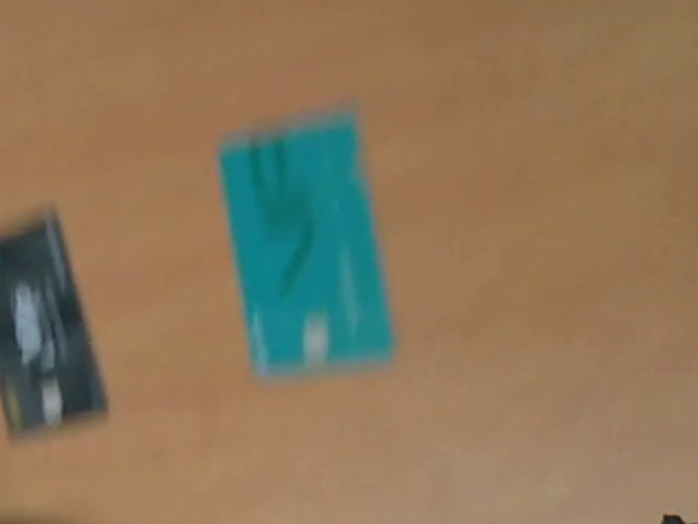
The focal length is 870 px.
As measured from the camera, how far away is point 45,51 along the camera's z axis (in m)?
0.337

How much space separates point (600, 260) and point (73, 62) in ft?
0.684

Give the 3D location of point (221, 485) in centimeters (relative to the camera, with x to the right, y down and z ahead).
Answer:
(-4.7, 8.3, 31.7)

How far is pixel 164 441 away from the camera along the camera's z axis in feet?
1.065

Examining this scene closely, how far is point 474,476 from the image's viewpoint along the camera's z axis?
287 millimetres

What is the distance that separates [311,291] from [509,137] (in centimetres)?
8.3

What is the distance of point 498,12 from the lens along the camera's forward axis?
10.97 inches

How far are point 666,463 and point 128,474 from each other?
7.52 inches

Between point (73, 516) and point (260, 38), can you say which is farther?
point (73, 516)

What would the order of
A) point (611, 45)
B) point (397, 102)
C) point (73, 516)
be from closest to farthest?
point (611, 45)
point (397, 102)
point (73, 516)

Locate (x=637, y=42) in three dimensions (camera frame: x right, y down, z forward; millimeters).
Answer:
(84, -65, 266)

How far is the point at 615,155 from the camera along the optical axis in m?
0.270

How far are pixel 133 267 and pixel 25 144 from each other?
0.072 m

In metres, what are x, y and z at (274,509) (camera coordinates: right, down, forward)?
(-0.027, 0.089, 0.310)

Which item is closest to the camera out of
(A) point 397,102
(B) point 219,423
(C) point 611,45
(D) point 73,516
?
(C) point 611,45

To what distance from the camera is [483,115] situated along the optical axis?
28.2cm

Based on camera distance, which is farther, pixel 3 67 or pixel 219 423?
pixel 3 67

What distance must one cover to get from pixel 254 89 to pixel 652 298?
14.8cm

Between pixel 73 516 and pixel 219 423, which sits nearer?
pixel 219 423

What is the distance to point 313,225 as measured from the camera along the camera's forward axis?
302 millimetres

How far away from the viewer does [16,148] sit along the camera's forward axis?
343 millimetres

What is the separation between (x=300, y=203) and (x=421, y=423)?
0.085 meters

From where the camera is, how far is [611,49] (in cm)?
26.9
